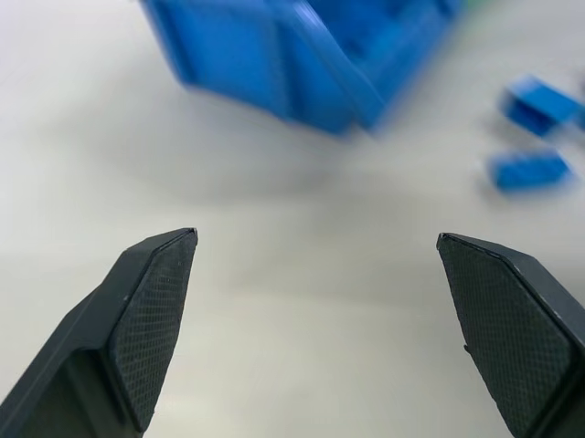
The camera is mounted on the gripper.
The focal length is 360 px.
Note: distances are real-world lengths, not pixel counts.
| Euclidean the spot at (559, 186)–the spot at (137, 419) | 19.5 cm |
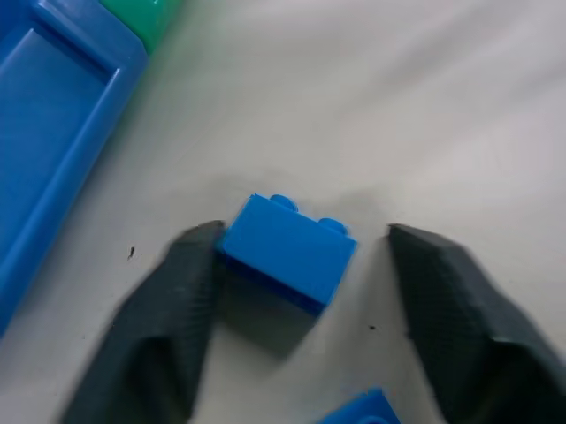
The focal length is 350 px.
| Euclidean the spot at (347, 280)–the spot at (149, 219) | 6.0 cm |
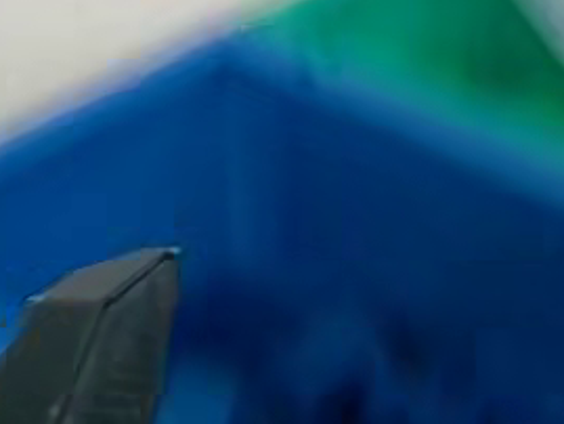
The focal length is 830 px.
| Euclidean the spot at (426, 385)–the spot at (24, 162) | 11.3 cm |
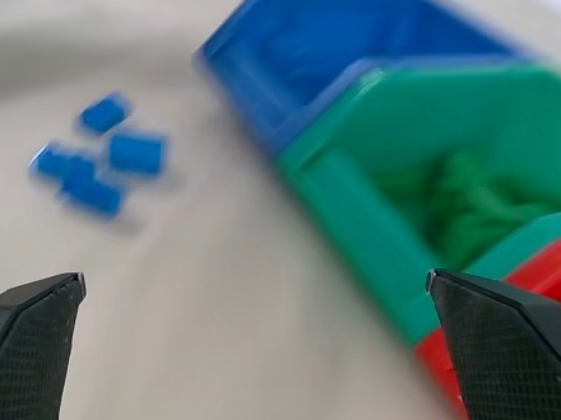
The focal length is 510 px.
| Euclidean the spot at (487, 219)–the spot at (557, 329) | 19.8 cm |
